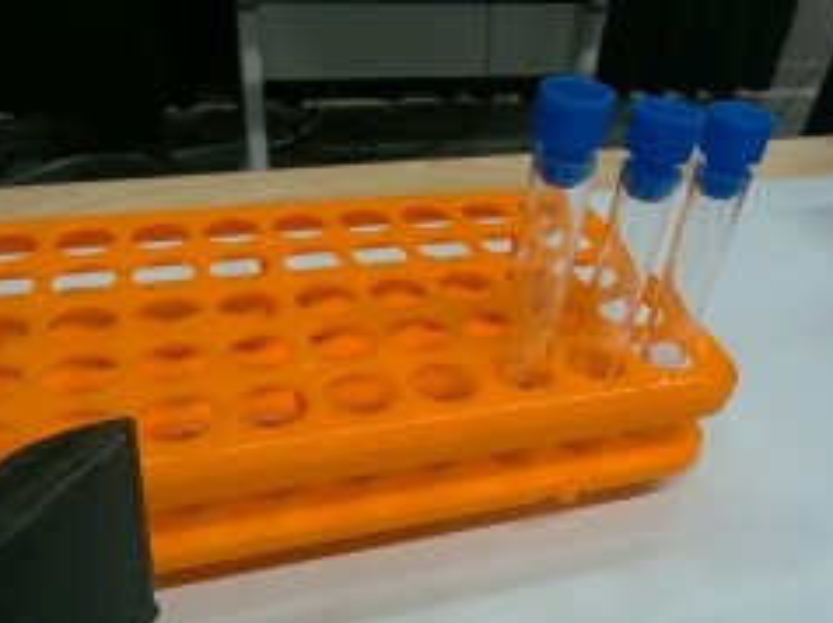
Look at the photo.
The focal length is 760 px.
Carrying the blue cap at (666, 120) to the orange rack at (281, 330) means a horizontal move to the left in the frame.
Vertical direction in the photo, the blue cap at (666, 120) to the orange rack at (281, 330): down.
